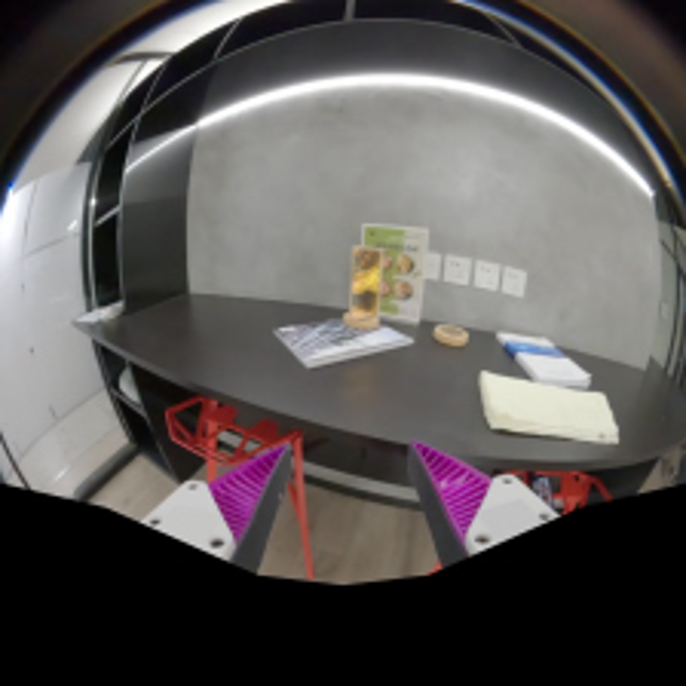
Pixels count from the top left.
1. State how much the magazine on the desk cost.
Can't tell from the photo.
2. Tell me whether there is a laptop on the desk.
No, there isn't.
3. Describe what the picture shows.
A gripper with two purple-ribbed fingers faces a dark desk against a grey wall, with a magazine, upright signs, a small round wooden object, a blue and white item and a folded cream cloth on it, and red stools below.
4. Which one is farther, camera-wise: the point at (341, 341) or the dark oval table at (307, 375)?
point at (341, 341)
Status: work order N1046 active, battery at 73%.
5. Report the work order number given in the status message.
N1046
